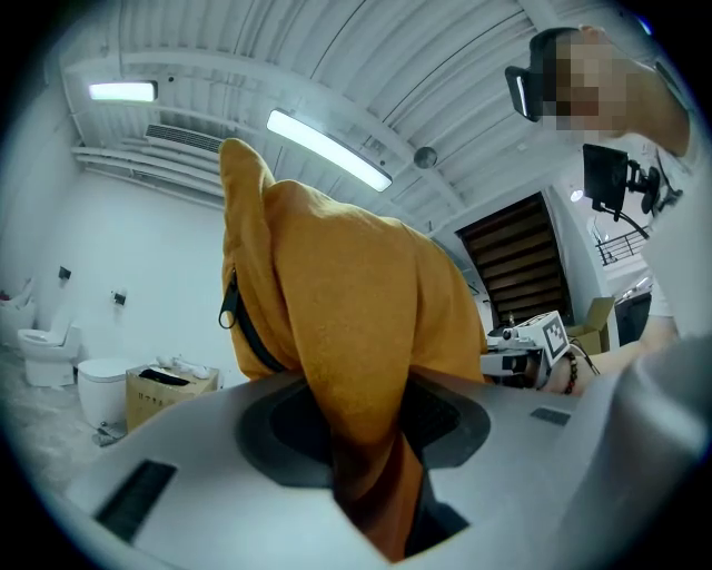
The spot at pixel (220,255) is how far from the camera in centimetres? Round it. Say it as you would aloud.
One hundred sixty-three centimetres.
Find the depth of the spot at pixel (415,203). [centimetres] Round it. Say it as you would aloud.
Two hundred four centimetres.
How far back from the lens is the spot at pixel (494,206) in centimetres? Round it. Say it as you would aloud.
One hundred fifty-seven centimetres.
Roughly how far is the spot at pixel (494,206) from the spot at pixel (379,155) in the actual scene in centimetres? Round it. Say it as you would aloud.
One hundred forty-five centimetres.
Camera distance of the spot at pixel (330,195) in centimetres? Round it. Say it as you would aloud.
Two hundred four centimetres.
From where the camera is, is the spot at pixel (503,292) the more distant one compared to the spot at pixel (223,224)?
Yes.
How far from the spot at pixel (330,195) is the spot at pixel (220,255) in centimetres? Round it. Say it as you would aloud.
One hundred fifty-five centimetres.
Depth to the spot at pixel (379,155), please. [centimetres] Round it. Say it as you would aloud.
One hundred forty-six centimetres.
